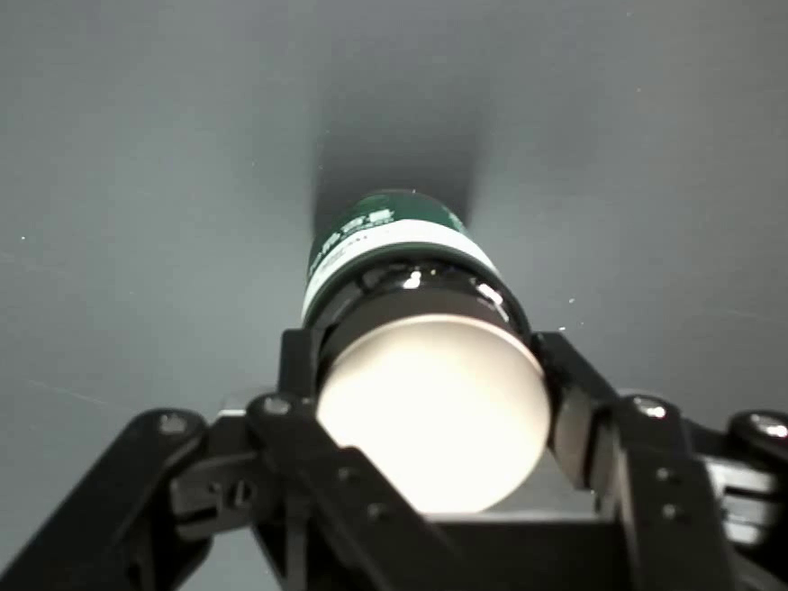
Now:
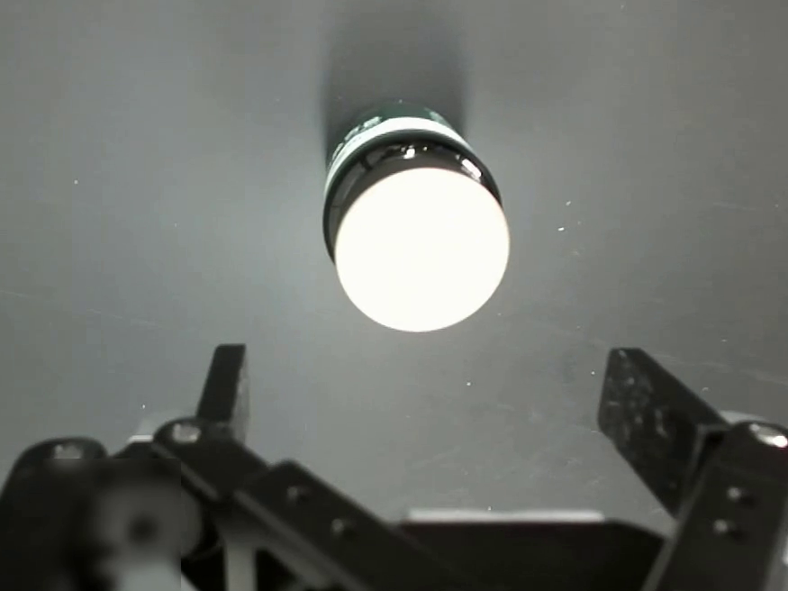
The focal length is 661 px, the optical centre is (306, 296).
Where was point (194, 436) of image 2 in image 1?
on the gripper
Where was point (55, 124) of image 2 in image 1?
[16, 176]
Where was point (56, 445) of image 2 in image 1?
on the gripper
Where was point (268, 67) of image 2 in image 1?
[256, 130]
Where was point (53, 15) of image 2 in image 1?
[23, 59]
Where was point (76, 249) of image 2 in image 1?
[29, 314]
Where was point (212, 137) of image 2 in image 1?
[190, 202]
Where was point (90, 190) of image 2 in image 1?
[50, 250]
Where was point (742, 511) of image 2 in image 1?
on the gripper
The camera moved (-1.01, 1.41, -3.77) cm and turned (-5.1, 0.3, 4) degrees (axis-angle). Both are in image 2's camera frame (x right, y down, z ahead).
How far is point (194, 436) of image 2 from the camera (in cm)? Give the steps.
Match in image 1: it moves with the camera, so can't triangulate
Depth by eye ≈ 11.4 cm
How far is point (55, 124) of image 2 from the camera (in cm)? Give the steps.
Match in image 1: (16, 176)
Lens distortion: small
Without the rotation = (16, 176) rotated by (5.1, -0.3, -4) degrees = (-4, 135)
Shift in x = -4 − 55 = -59 px
Pixels from centre = -4 − 306 = -310 px
Depth = (focal length × move right − pixels from centre × move ahead) / shift = (661 × (-1.01) − (-310) × (-3.77)) / (-59) = (-667.61 − 1168.7) / (-59) = -1836.31 / (-59) = 31.1 cm
